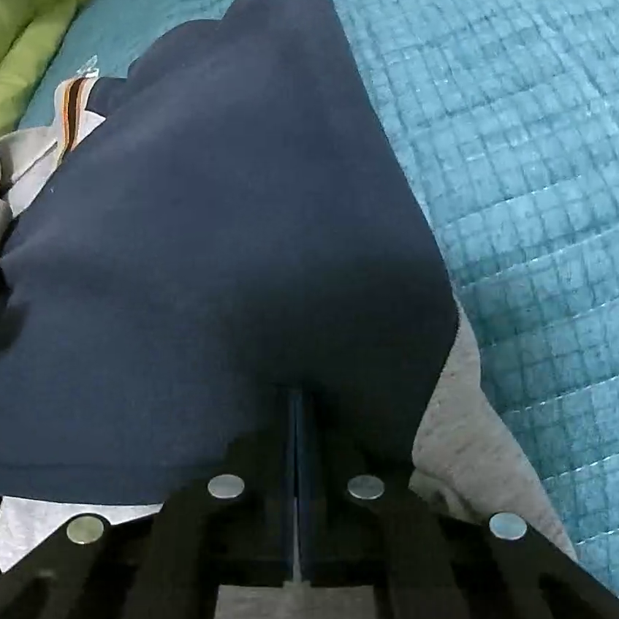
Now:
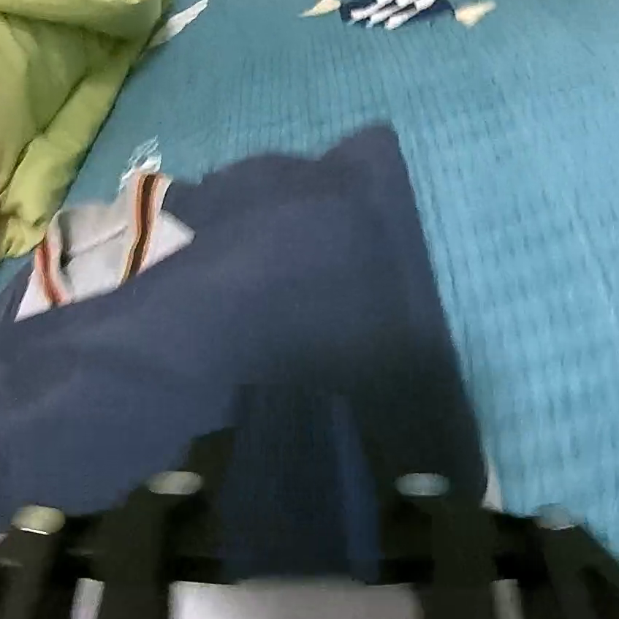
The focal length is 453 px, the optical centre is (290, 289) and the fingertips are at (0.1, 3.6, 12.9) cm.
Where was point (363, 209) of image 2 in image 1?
[276, 38]
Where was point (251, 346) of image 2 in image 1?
[175, 215]
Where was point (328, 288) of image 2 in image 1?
[245, 127]
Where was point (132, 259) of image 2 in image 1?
[60, 162]
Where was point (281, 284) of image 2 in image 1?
[194, 133]
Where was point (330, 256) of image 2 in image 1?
[243, 93]
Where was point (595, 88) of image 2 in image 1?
out of view
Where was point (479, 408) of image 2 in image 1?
[446, 249]
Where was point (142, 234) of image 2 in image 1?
[70, 138]
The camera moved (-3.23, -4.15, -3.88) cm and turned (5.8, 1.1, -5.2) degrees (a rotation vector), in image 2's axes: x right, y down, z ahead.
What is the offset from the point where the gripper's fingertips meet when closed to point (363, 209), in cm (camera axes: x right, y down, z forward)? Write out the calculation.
Match in image 1: (276, 38)
Lens distortion: too large to triangulate
Estimated depth ~ 20.9 cm
Right of the camera = (x - centre x) * depth / focal length = (363 - 290) * 20.9 / 453 = 3.4 cm
Down from the camera = (y - centre y) * depth / focal length = (209 - 289) * 20.9 / 453 = -3.7 cm
Offset = (right, down, depth) - fingertips = (3.4, -3.7, 20.9) - (0.1, 3.6, 12.9) = (3.3, -7.3, 8.0) cm
Would closing now pinch that exact spot? no
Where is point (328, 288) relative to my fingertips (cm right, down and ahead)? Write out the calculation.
Match in image 1: (245, 127)
Lens distortion: small
With the camera's turn undone = (245, 127) rotated by (-5.8, -1.1, 5.2) degrees = (250, 173)
Parallax in y = 173 - 288 = -115 px
Pixels from centre = 173 - 289 = -116 px
Depth = (focal length * move down - pixels from centre * move ahead) / parallax = (453 * (-4.15) - (-116) * (-3.88)) / (-115) = (-1879.95 - 450.08) / (-115) = -2330.03 / (-115) = 20.3 cm
Right of the camera = (x - centre x) * depth / focal length = (328 - 290) * 20.3 / 453 = 1.7 cm
Down from the camera = (y - centre y) * depth / focal length = (288 - 289) * 20.3 / 453 = 0.0 cm
Offset = (right, down, depth) - fingertips = (1.7, 0.0, 20.3) - (0.1, 3.6, 12.9) = (1.6, -3.6, 7.4) cm
Would closing now pinch that exact spot? no
